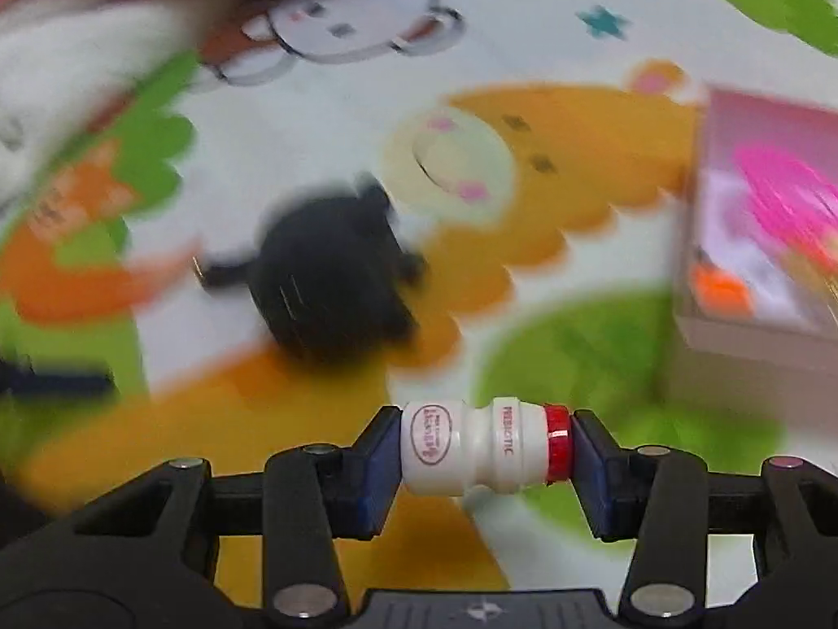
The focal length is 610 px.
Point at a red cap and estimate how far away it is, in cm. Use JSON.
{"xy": [558, 417], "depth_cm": 13.8}
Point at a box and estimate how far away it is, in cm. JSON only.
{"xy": [802, 373], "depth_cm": 21.4}
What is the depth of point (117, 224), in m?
0.376
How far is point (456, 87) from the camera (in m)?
0.479
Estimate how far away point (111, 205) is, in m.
0.389
